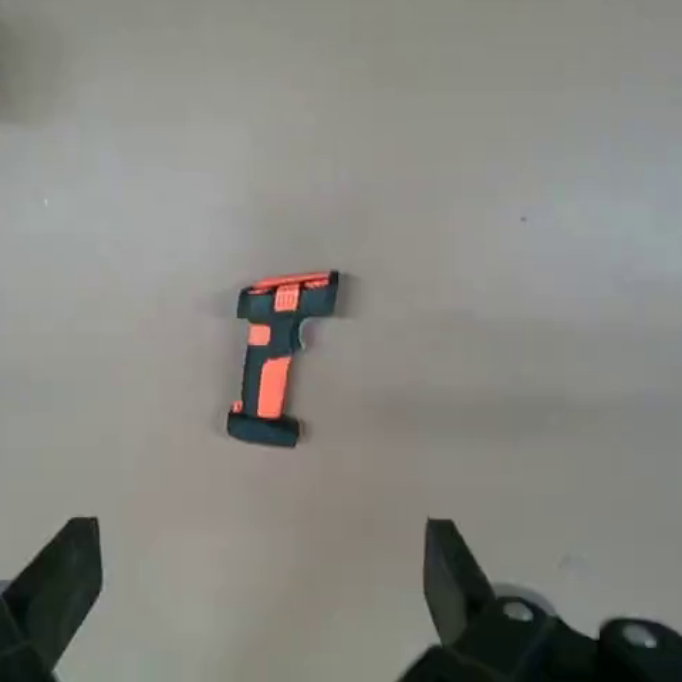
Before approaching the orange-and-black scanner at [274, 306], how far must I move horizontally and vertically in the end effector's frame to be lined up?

The gripper should go 0.8 inches to the left and 1.6 inches up.

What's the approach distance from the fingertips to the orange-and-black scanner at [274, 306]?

16.8 inches in the pointing direction.

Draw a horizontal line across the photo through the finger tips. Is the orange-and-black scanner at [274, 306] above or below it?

In the photo, the orange-and-black scanner at [274, 306] is above the finger tips.

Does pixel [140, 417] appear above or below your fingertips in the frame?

Pixel [140, 417] appears above the fingertips in the frame.

